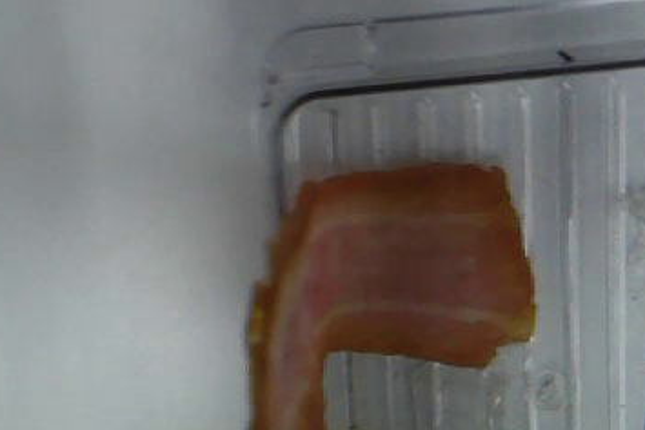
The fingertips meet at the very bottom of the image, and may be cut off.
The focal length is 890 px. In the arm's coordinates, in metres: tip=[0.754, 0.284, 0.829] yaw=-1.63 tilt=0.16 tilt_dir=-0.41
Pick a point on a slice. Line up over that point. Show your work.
Slice: at (393, 262)
Where the gripper would land: (261, 237)
Error right in the picture ≈ 0.031 m
Error up in the picture ≈ -0.004 m
Picture right, in the arm's axes = (cos(yaw), sin(yaw)) = (cos(-1.63), sin(-1.63)) = (-0.059, -0.998)
Picture up, in the arm's axes = (-sin(yaw), cos(yaw)) = (0.998, -0.059)
Move = error right × picture right + error up × picture up = 0.031 × (-0.059, -0.998) + (-0.004) × (0.998, -0.059) = (-0.006, -0.031) m
New position = tip + move = (0.754, 0.284) + (-0.006, -0.031) = (0.748, 0.253) m
Length of the move = √((-0.006)² + (-0.031)²) = 0.032 m
Lined up already (within 0.02 m)? 0.032 ≥ 0.02, so no
